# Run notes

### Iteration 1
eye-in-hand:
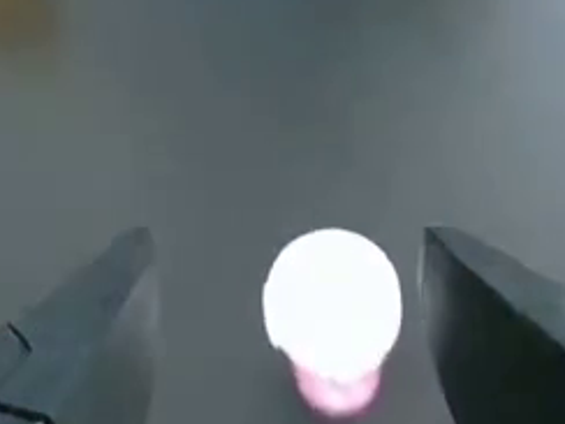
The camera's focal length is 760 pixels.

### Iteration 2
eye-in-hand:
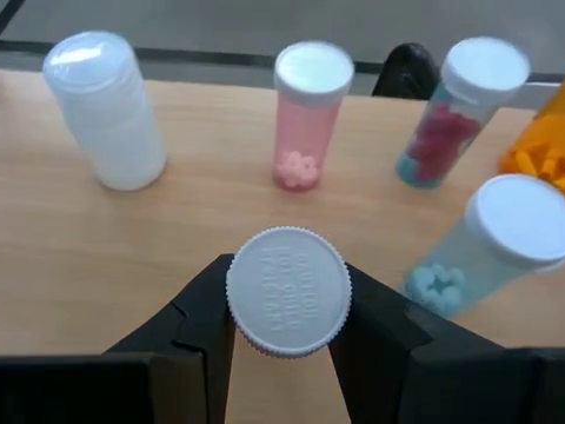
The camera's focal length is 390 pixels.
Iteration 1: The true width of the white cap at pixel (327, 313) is 2.7 cm.
